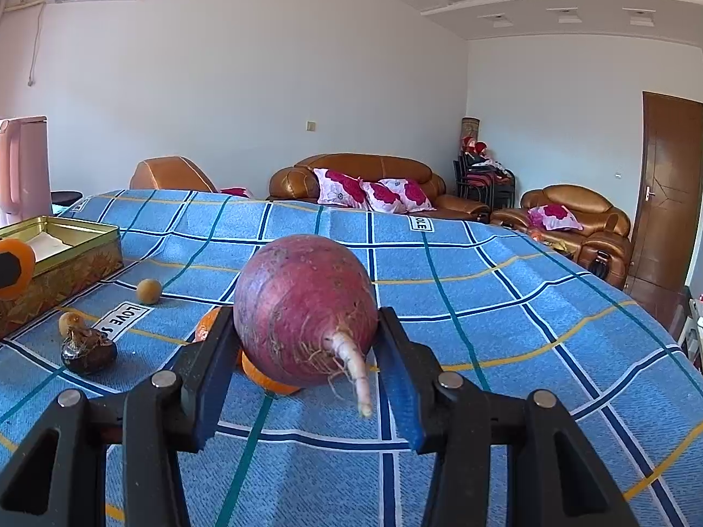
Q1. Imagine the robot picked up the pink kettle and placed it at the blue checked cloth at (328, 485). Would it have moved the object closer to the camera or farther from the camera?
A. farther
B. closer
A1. B

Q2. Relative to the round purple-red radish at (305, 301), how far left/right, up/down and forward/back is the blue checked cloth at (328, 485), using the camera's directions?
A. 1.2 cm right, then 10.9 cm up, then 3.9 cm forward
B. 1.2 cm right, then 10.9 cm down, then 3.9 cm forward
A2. B

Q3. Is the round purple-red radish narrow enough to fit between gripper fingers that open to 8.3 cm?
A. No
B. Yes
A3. B

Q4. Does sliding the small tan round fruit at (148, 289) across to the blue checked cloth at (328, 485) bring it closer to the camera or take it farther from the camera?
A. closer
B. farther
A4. A

